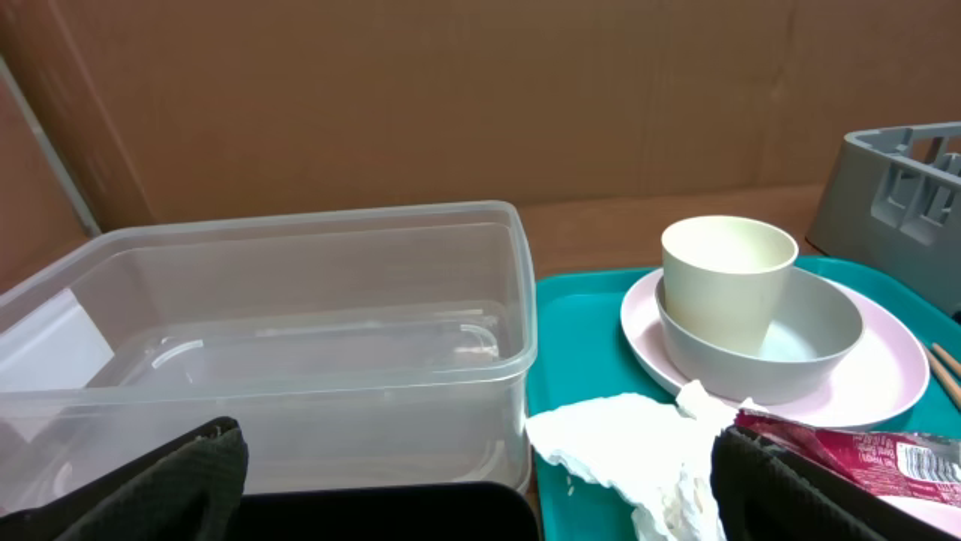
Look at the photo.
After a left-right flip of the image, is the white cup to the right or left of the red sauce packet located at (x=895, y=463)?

right

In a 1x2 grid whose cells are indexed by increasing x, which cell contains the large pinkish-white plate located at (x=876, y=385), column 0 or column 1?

column 1

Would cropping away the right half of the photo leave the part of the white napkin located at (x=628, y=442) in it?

no

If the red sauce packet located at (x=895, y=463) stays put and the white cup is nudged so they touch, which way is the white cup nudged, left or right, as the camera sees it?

right

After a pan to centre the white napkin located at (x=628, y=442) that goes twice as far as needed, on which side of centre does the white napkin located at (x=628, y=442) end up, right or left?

left

